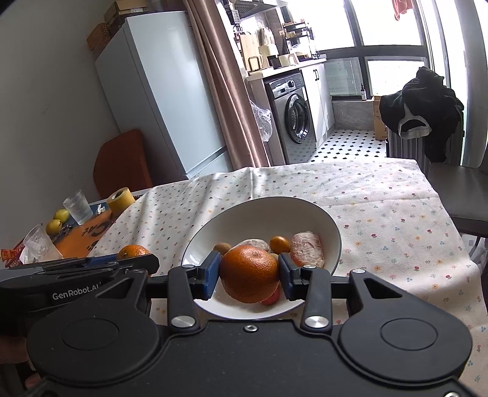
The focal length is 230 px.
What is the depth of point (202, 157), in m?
1.180
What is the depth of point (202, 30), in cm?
97.1
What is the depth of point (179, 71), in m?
0.972
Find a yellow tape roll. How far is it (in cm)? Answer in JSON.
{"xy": [121, 200], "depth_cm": 56.3}
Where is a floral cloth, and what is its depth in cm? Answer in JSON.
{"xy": [399, 233], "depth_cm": 26.4}
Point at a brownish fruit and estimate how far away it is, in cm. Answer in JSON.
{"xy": [248, 272], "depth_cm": 11.7}
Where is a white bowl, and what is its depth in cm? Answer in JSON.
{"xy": [265, 218], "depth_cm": 35.2}
